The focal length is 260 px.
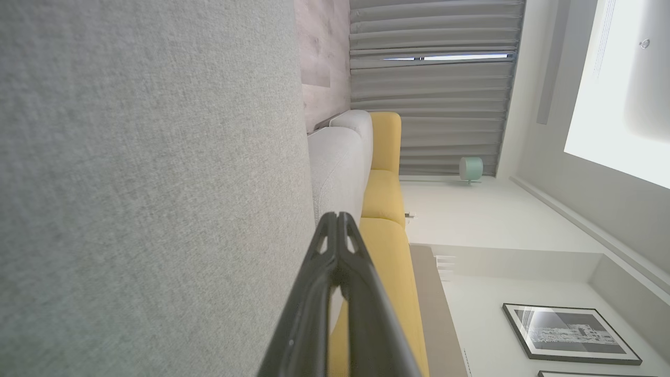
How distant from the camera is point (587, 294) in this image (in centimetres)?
180.5

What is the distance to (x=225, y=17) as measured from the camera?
170mm

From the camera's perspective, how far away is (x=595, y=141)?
231.6 centimetres

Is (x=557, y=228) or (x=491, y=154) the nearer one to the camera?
(x=557, y=228)

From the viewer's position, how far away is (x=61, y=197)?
85mm

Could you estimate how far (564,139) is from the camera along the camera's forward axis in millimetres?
2610

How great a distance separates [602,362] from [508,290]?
0.642m

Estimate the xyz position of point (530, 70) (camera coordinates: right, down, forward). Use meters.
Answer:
(2.347, -1.547, 2.972)

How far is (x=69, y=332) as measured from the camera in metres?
0.088

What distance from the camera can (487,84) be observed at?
10.346 feet

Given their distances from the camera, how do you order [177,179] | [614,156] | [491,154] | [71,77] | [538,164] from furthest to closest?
[491,154] → [538,164] → [614,156] → [177,179] → [71,77]

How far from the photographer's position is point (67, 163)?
86 millimetres

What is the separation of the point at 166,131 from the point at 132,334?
96mm

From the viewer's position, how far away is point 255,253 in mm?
213

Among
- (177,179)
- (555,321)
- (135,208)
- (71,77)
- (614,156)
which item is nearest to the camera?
(71,77)

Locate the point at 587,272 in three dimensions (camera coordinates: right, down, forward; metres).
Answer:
(1.958, 0.563, 1.895)

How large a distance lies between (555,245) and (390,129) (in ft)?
5.824

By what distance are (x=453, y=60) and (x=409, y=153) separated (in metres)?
1.246

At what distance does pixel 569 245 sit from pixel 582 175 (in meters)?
0.899

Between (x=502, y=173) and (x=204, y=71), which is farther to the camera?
(x=502, y=173)

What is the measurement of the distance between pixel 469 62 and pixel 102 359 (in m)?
3.895

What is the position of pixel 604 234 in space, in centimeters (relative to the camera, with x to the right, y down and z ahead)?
(220.3, 28.5, 198.6)

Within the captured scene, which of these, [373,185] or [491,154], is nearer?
[373,185]
